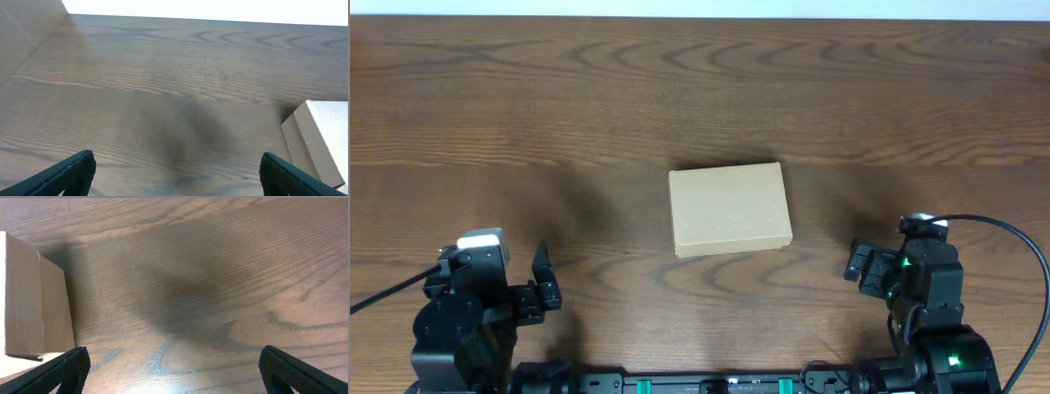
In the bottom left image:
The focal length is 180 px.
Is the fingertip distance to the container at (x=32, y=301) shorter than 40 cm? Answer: yes
